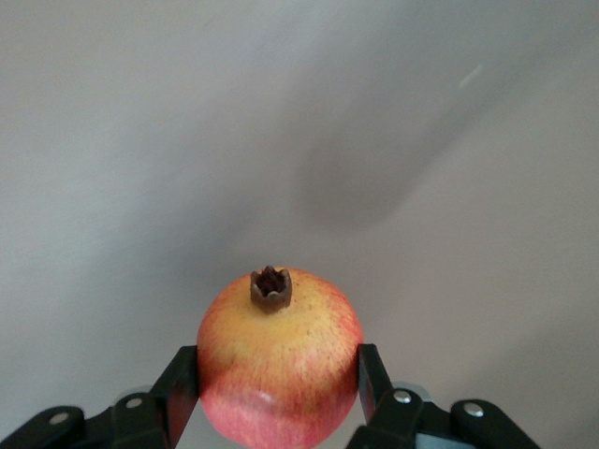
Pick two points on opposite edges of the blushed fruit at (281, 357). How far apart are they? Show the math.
True size ~ 6.0 cm
Endpoints: (197, 357), (357, 357)
Size in pixels = 357 - 197 = 160 px
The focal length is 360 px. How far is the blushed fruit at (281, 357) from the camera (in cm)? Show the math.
Depth = focal length * true size / size in pixels = 360 * 6.0 / 160 = 13.5 cm
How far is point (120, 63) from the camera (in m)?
0.221
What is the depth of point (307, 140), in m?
0.249
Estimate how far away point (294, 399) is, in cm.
11.9
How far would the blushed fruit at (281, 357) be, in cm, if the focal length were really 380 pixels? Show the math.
Depth = focal length * true size / size in pixels = 380 * 6.0 / 160 = 14.2 cm
